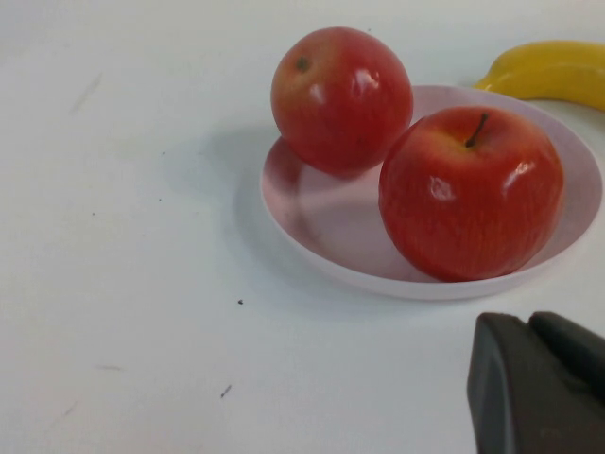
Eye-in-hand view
- What's the camera depth reading for the point at (x=87, y=390)? A rough figure will do.
- 257 millimeters.
- Which object, the point at (x=296, y=302) or the point at (x=535, y=211), has more distance to the camera?
- the point at (x=296, y=302)
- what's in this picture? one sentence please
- two red apples sit on a pale pink plate on a white surface, with part of a yellow banana behind it and a dark gripper at the lower right.
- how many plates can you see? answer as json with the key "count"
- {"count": 1}
- How far into the scene is the pale pink plate at pixel (x=321, y=218), counting from the camera? A rough figure will do.
- The depth is 325 millimeters.
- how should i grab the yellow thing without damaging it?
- grip it gently around the middle and don't squeeze hard.
- Based on this photo, what's the distance between the point at (x=535, y=211) and the point at (x=296, y=302)? A rough figure will do.
- Close to 118 millimeters.
